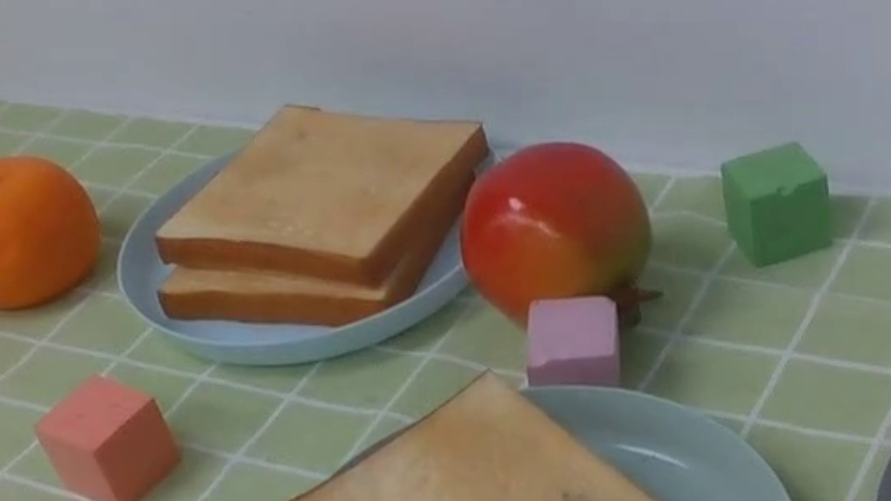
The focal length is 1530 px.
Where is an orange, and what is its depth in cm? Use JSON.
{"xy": [16, 230], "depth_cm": 71.1}
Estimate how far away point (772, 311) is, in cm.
62.5
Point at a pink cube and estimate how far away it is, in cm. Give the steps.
Pixel: (107, 441)
Edges: (68, 396), (151, 487)
Apparent size = sqrt((151 - 68)^2 + (487 - 396)^2) = 123 px
Physical size ≈ 4.9 cm
Depth = focal length * physical size / apparent size = 1530 * 4.9 / 123 = 61.0 cm
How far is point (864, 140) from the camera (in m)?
0.67
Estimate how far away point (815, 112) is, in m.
0.67
